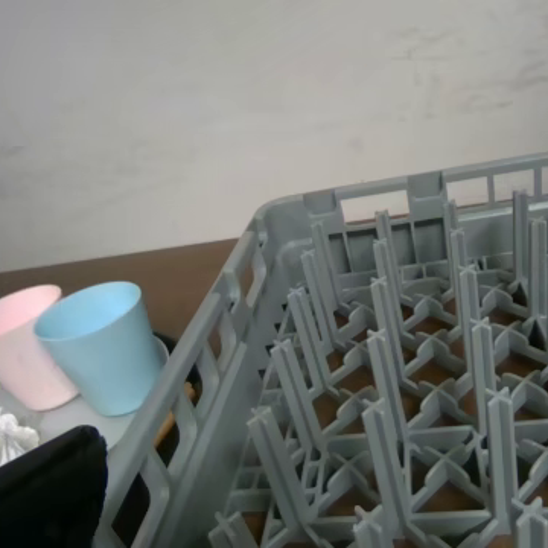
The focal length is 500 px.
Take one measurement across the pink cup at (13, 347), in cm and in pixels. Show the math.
Real span: about 9.0 cm
Opposite edges: (5, 297), (23, 404)
Span in the image = sqrt((23 - 5)^2 + (404 - 297)^2) = 109 px
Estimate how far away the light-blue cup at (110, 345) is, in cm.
34.5
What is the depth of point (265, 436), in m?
0.230
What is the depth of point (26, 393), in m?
0.391
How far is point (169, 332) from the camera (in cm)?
49.3
